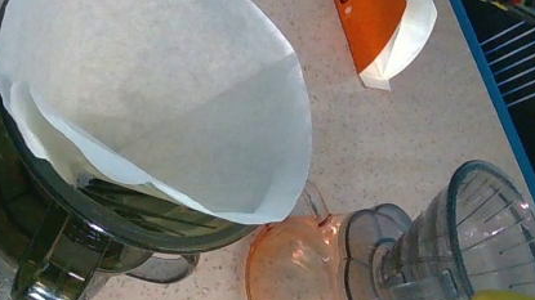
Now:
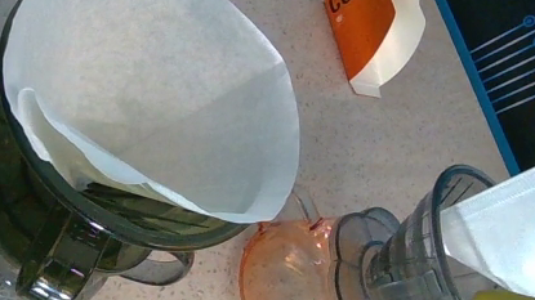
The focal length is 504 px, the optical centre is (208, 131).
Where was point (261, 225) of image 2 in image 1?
[268, 223]
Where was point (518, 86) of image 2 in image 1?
[530, 79]
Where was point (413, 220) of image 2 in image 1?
[426, 218]
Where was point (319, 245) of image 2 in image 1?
[327, 241]
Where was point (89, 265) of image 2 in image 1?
[89, 268]
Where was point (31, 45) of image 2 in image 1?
[27, 34]
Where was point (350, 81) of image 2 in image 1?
[359, 74]
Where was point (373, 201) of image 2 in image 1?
[382, 196]
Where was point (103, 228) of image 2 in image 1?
[103, 230]
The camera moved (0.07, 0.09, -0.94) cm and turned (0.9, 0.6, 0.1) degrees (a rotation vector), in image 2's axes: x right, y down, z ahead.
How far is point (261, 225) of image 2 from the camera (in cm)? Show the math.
Match in image 1: (268, 223)
Lens distortion: small
Corrected for the turn = (268, 223) rotated by (-0.9, -0.6, -0.1) degrees = (263, 231)
Shift in y = 231 - 225 = 6 px, too small to triangulate
Estimated depth ≈ 38.5 cm
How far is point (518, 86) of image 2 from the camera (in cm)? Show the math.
Match in image 1: (530, 79)
Lens distortion: small
Corrected for the turn = (530, 79) rotated by (-0.9, -0.6, -0.1) degrees = (522, 87)
Shift in x = 522 - 518 = 4 px, too small to triangulate
Estimated depth ≈ 76.2 cm
